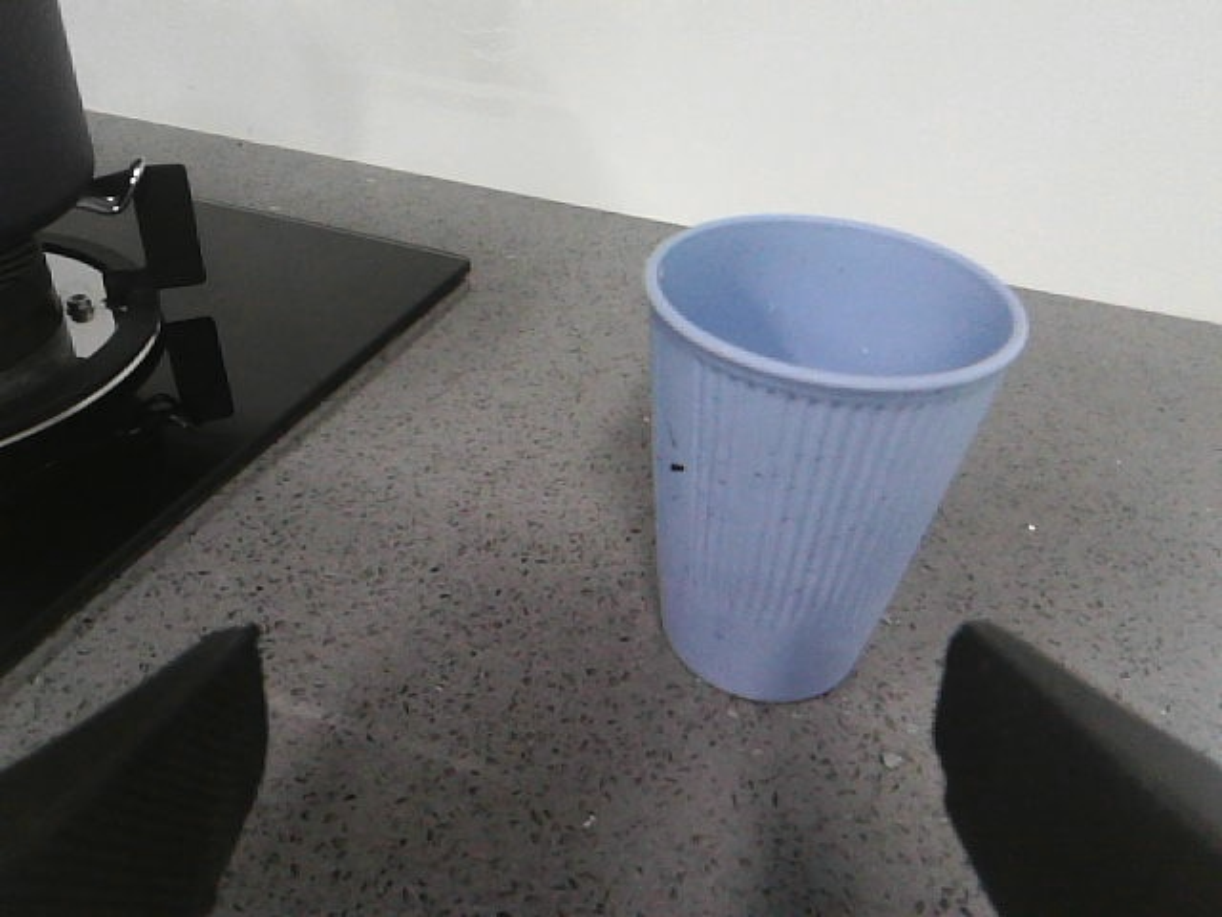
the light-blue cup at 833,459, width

6.8 centimetres, roughly.

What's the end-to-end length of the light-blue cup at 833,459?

11.8 centimetres end to end.

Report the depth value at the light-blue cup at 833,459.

Its depth is about 18.3 centimetres.

